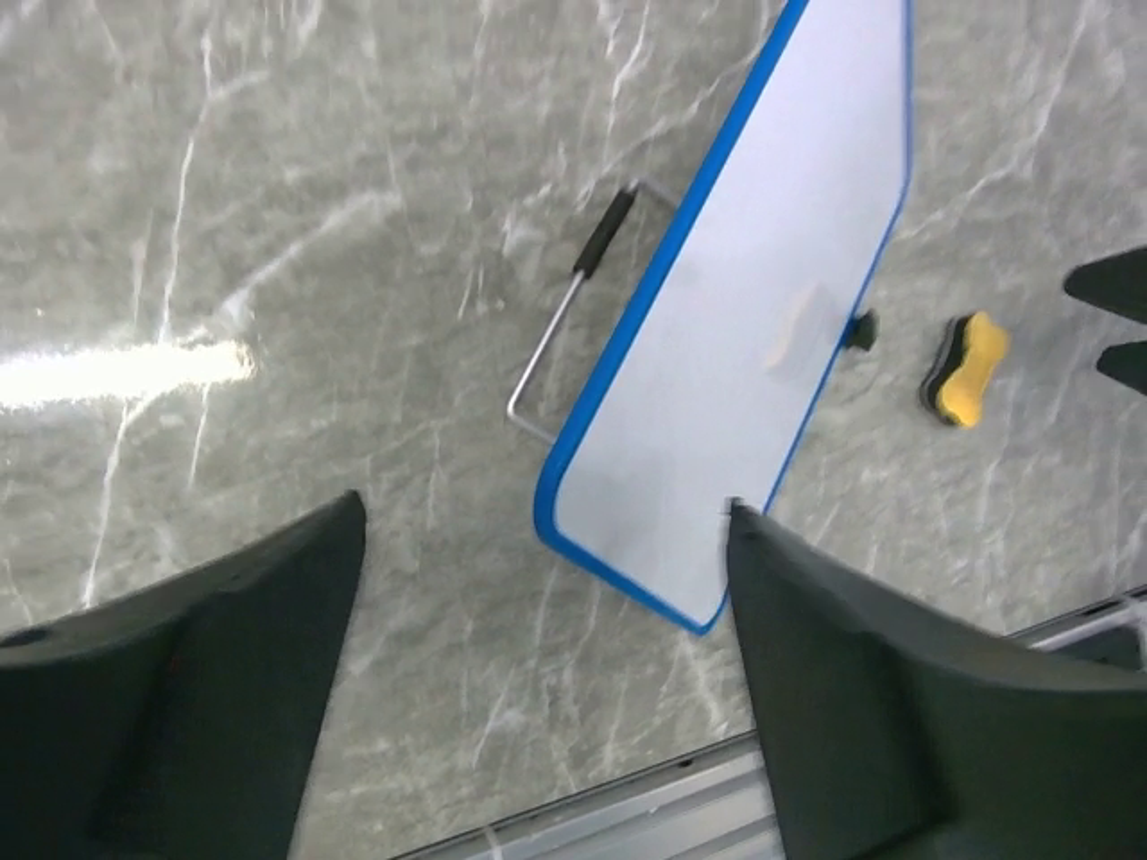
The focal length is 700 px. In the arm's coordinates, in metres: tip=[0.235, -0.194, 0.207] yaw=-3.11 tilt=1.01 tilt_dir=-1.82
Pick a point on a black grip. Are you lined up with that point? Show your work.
Black grip: at (612, 223)
Where the gripper would land if lowered vertically: (392, 495)
Error right in the picture ≈ 0.109 m
Error up in the picture ≈ 0.146 m
Picture right, in the arm's axes = (cos(yaw), sin(yaw)) = (cos(-3.11), sin(-3.11)) = (-1.000, -0.032)
Picture up, in the arm's axes = (-sin(yaw), cos(yaw)) = (0.032, -1.000)
Move = error right × picture right + error up × picture up = 0.109 × (-1.000, -0.032) + 0.146 × (0.032, -1.000) = (-0.104, -0.149) m
Goal = tip + move = (0.235, -0.194) + (-0.104, -0.149) = (0.131, -0.343) m
Length of the move = √((-0.104)² + (-0.149)²) = 0.182 m
Lined up (within 0.02 m)? 0.182 ≥ 0.02, so no
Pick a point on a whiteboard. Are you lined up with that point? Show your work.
Whiteboard: at (687, 420)
Where the gripper would land if lowered vertically: (392, 495)
Error right in the picture ≈ 0.087 m
Error up in the picture ≈ 0.031 m
Picture right, in the arm's axes = (cos(yaw), sin(yaw)) = (cos(-3.11), sin(-3.11)) = (-1.000, -0.032)
Picture up, in the arm's axes = (-sin(yaw), cos(yaw)) = (0.032, -1.000)
Move = error right × picture right + error up × picture up = 0.087 × (-1.000, -0.032) + 0.031 × (0.032, -1.000) = (-0.086, -0.034) m
Goal = tip + move = (0.235, -0.194) + (-0.086, -0.034) = (0.149, -0.228) m
Length of the move = √((-0.086)² + (-0.034)²) = 0.092 m
Lined up (within 0.02 m)? 0.092 ≥ 0.02, so no
